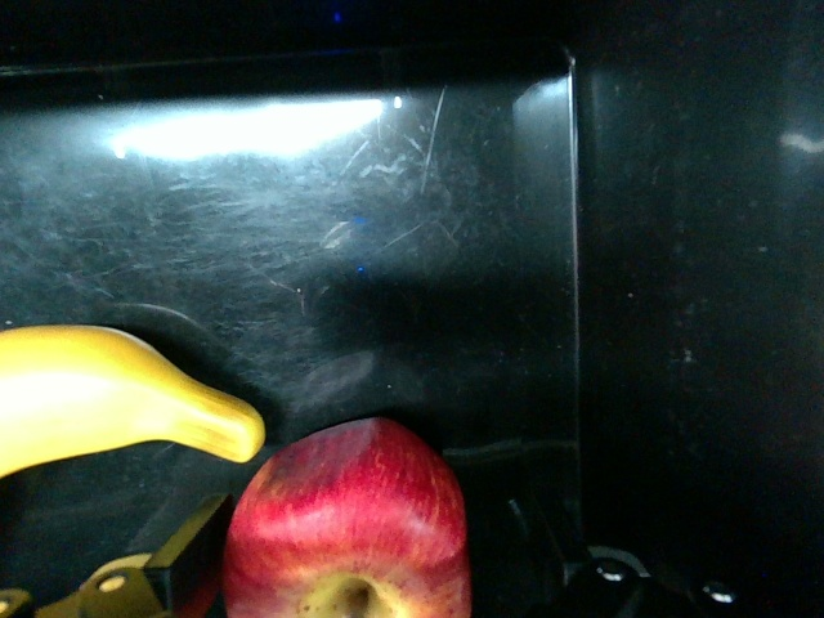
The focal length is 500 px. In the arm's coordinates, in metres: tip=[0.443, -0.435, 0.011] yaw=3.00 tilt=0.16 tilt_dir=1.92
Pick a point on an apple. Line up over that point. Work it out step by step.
Apple: at (348, 528)
Spot straight below the gripper: (384, 503)
Gap right in the picture ~ -0.009 m
Gap up in the picture ~ 0.021 m (as if seen from straight overhead; perspective puts the point's pixel below the landing spot)
Picture right, in the arm's axes = (cos(yaw), sin(yaw)) = (cos(3.00), sin(3.00)) = (-0.990, 0.141)
Picture up, in the arm's axes = (-sin(yaw), cos(yaw)) = (-0.141, -0.990)
Move = gap right * picture right + gap up * picture up = -0.009 * (-0.990, 0.141) + 0.021 * (-0.141, -0.990) = (0.006, -0.022) m
New position = tip + move = (0.443, -0.435) + (0.006, -0.022) = (0.449, -0.457) m
Length of the move = sqrt(0.006**2 + (-0.022)**2) = 0.023 m
Lined up before the move (within 0.02 m)? 0.023 >= 0.02, so no
